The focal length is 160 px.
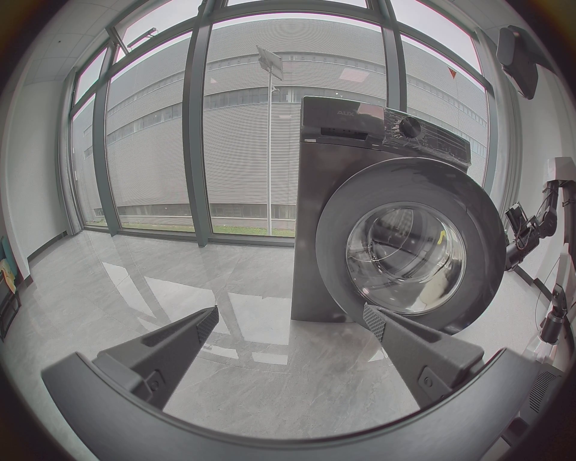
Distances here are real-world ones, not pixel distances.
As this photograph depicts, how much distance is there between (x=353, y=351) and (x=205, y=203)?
1.390 meters

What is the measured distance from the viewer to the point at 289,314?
69.7 cm

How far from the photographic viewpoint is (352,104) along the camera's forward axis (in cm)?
30.2

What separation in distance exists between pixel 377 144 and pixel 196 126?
3.961 ft

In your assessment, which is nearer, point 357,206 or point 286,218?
point 357,206

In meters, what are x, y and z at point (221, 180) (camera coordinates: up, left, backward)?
(0.396, 0.527, -1.154)

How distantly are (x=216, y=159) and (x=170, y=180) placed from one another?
506 millimetres

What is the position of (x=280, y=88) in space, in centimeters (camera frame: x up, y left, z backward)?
(98.1, 5.0, -84.8)

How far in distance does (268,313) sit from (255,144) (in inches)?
42.70

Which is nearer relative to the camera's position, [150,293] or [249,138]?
[150,293]

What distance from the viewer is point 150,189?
3.885 feet

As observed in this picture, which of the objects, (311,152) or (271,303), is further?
(271,303)

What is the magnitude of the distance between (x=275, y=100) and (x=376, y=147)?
0.937 metres

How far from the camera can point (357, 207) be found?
1.269ft

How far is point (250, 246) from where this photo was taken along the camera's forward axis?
4.219 ft

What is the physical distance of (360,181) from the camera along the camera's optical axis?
1.162 feet

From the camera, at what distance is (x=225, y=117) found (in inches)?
37.33

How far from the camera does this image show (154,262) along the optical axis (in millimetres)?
983

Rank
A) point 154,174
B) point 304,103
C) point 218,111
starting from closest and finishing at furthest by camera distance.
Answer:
1. point 304,103
2. point 218,111
3. point 154,174

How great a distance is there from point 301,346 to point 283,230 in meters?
0.896

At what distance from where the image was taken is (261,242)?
4.211 ft

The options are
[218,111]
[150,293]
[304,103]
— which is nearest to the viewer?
[304,103]

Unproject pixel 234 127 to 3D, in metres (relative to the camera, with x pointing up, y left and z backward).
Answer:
(0.751, 0.387, -0.979)
